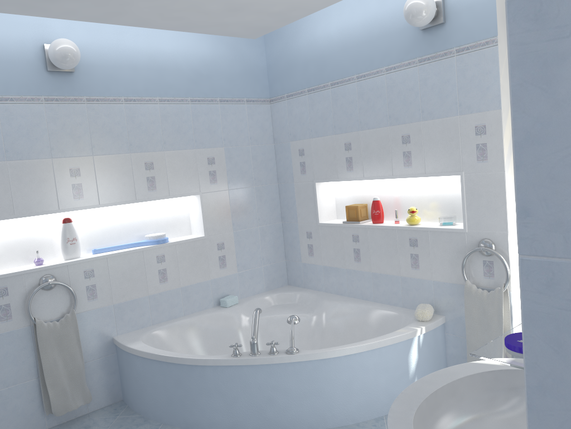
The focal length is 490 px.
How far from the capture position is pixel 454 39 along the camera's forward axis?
9.20 feet

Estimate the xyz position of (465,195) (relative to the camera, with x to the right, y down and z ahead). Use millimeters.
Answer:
(1051, -112, 2880)

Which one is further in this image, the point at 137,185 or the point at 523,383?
the point at 137,185

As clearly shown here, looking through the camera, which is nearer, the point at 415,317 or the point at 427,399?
the point at 427,399

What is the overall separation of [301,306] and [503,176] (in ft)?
6.14

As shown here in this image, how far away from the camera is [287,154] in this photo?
407 centimetres

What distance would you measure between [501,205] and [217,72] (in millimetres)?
2291

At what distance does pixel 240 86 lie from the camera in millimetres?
3956

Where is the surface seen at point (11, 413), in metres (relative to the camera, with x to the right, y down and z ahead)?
(-1.64, 1.19, 2.96)

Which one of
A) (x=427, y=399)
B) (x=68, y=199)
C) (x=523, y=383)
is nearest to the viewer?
(x=427, y=399)

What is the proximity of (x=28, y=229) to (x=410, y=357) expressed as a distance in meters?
2.52

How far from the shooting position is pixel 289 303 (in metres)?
4.04

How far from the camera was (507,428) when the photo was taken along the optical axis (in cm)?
134

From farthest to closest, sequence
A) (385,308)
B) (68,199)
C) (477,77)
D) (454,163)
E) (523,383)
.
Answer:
(385,308) → (68,199) → (454,163) → (477,77) → (523,383)

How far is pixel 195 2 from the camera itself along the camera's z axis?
2670mm

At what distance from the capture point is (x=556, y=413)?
2.14 feet

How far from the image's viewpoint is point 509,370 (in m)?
1.43

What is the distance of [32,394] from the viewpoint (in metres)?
3.03

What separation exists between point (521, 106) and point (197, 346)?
129 inches

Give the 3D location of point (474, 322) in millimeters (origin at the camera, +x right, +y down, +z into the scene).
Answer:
(1098, 628, 2877)

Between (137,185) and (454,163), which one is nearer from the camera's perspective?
(454,163)

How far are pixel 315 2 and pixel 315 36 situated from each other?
0.78 m

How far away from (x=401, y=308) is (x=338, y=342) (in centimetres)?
52
